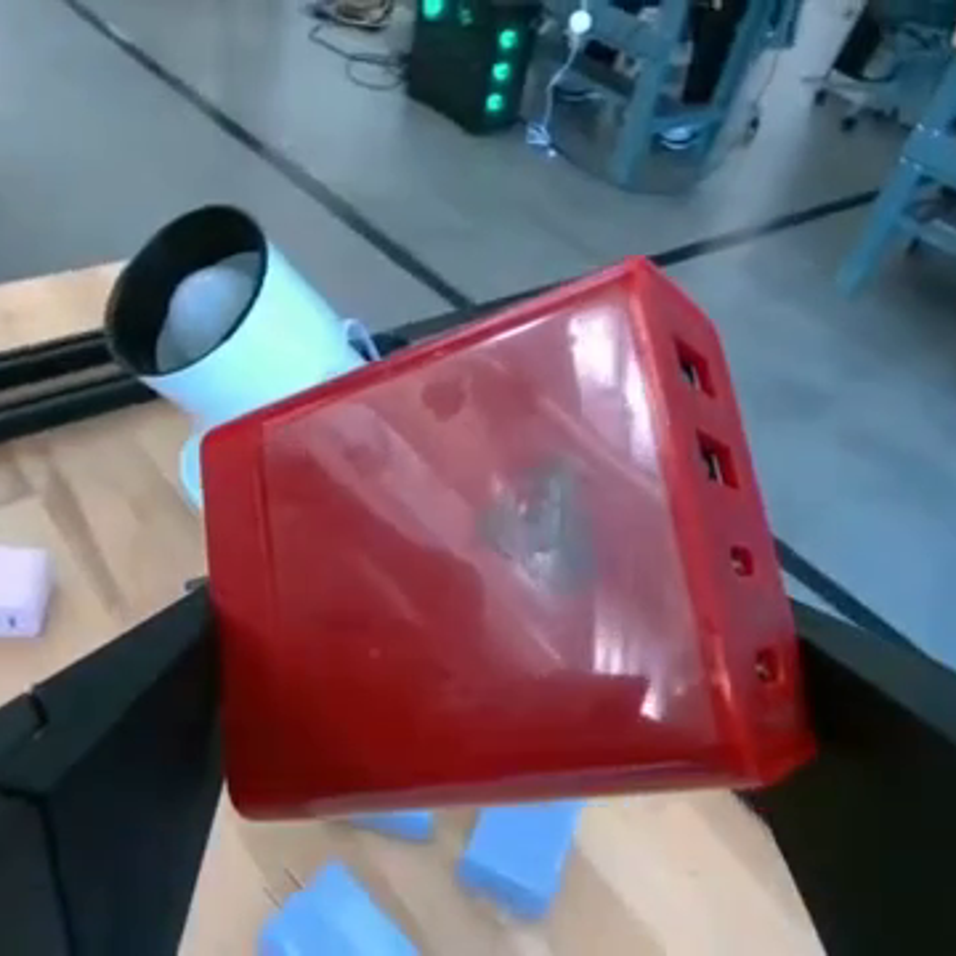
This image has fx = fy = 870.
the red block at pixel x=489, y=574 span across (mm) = 57
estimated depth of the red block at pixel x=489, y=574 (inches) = 3
